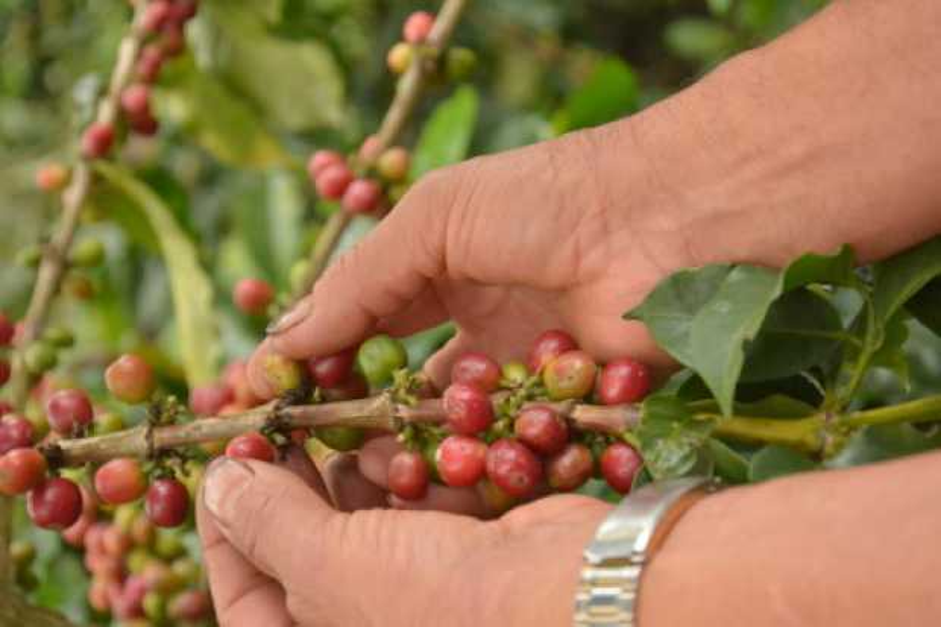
**Looking at the red coffee cherry near (513,468), how wide is it?**
0.012 m.

**Give me the width of the coffee cherry near (569,375), please.**
0.012 m.

